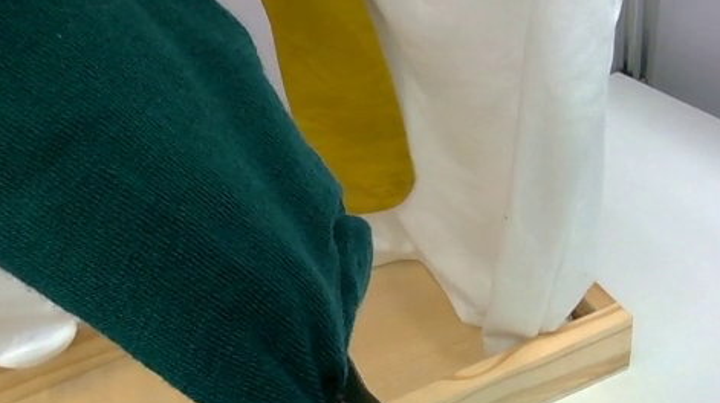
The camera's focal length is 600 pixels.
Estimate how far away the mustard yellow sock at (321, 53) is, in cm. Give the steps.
Actual size ~ 6.8 cm
Opposite edges: (280, 69), (376, 34)
Apparent size = sqrt((376 - 280)**2 + (69 - 34)**2) = 102 px
Depth = focal length * actual size / apparent size = 600 * 6.8 / 102 = 40.0 cm
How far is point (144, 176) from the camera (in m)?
0.085
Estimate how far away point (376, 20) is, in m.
0.375
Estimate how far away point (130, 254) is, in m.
0.084
